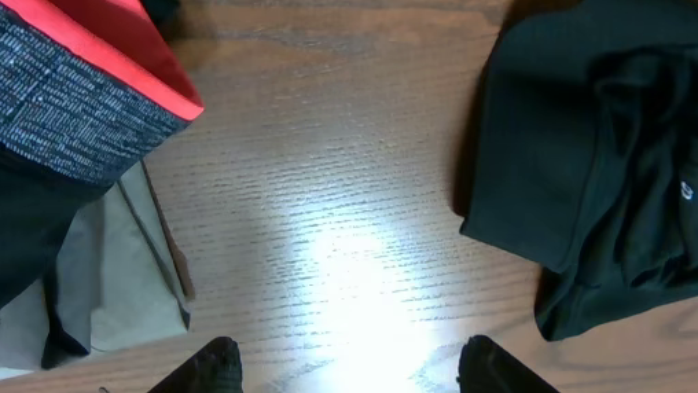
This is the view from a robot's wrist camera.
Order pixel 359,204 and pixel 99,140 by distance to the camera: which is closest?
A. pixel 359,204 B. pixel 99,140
B

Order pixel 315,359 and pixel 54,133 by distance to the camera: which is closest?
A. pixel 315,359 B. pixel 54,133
B

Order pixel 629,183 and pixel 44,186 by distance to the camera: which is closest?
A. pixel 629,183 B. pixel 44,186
B

